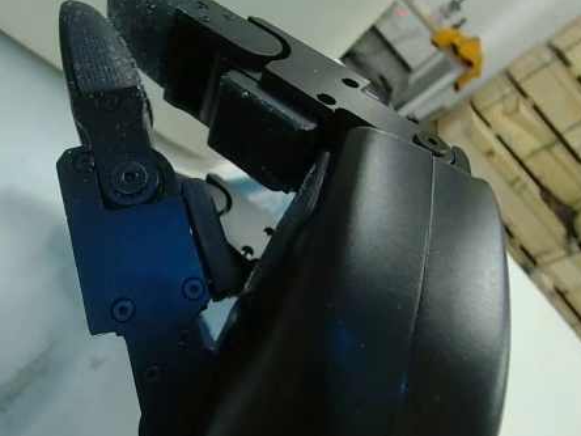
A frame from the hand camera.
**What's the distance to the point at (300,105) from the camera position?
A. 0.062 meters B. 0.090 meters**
B

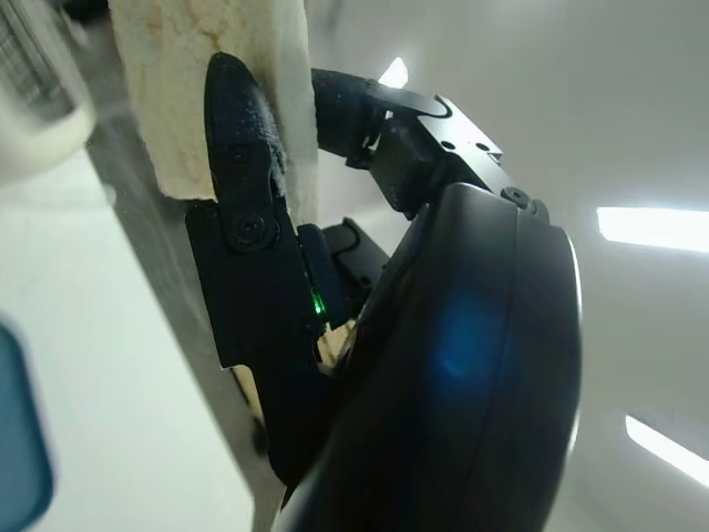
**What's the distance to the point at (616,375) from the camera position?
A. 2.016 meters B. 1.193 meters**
A

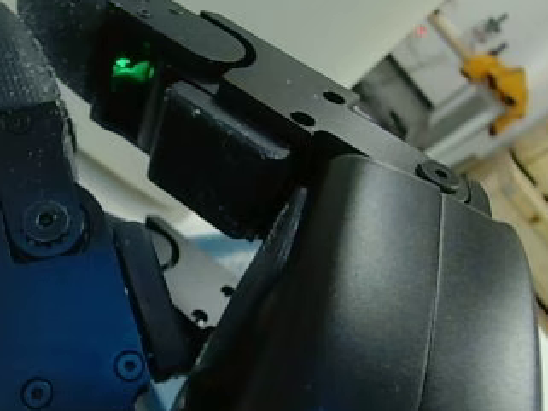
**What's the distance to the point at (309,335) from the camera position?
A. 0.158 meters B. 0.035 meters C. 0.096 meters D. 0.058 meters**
D

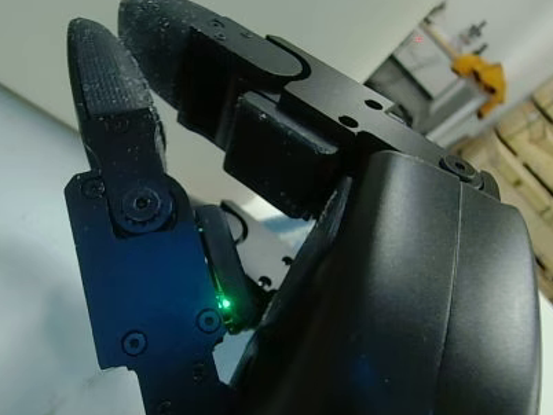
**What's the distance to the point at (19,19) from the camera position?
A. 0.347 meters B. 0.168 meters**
B

